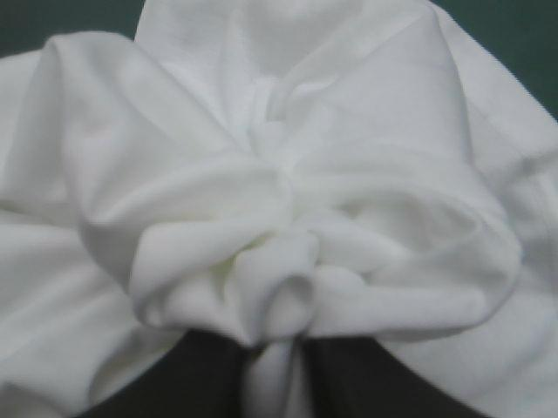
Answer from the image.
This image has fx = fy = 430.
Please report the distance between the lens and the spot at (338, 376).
3 inches
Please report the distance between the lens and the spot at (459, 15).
7 inches
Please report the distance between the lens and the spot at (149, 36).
7 inches
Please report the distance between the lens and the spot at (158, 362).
3 inches
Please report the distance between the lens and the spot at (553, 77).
7 inches
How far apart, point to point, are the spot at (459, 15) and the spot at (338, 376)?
7 inches
